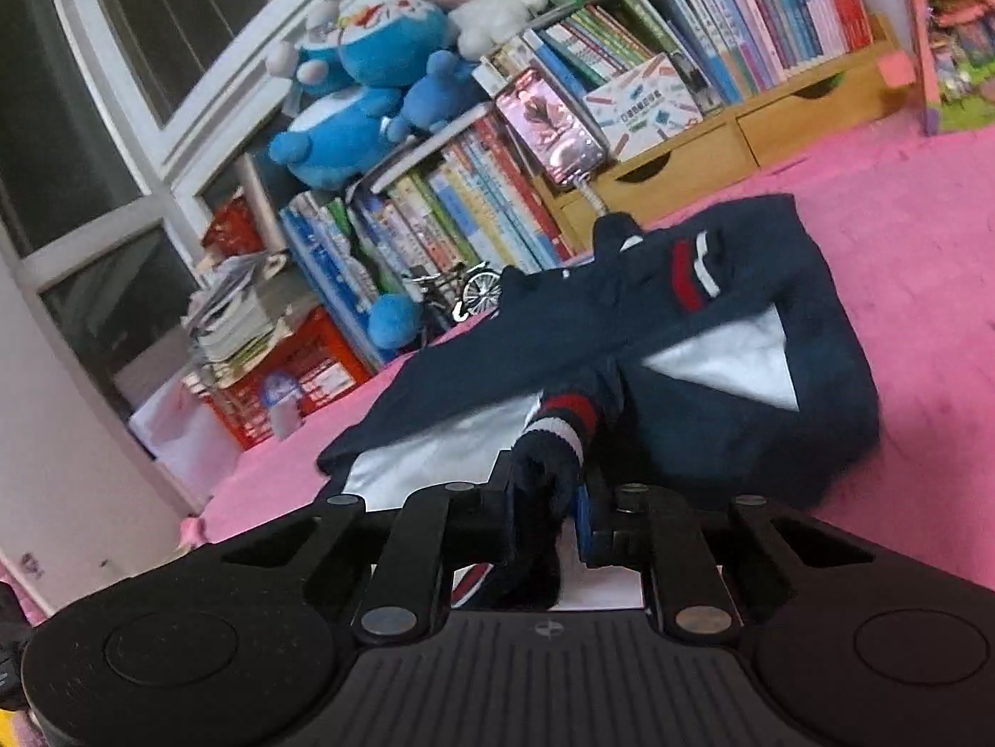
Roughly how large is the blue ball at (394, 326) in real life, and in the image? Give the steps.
Actual span ~ 7.5 cm
Edge pixels: (394, 294), (394, 349)
Span in pixels = 349 - 294 = 55 px
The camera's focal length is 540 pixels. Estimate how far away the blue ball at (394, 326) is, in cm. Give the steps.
Distance = focal length * actual span / span in pixels = 540 * 7.5 / 55 = 73.6 cm
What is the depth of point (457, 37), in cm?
64.2
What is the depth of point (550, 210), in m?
0.653
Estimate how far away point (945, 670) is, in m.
0.038
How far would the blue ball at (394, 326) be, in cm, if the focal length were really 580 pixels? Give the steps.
Distance = focal length * actual span / span in pixels = 580 * 7.5 / 55 = 79.1 cm
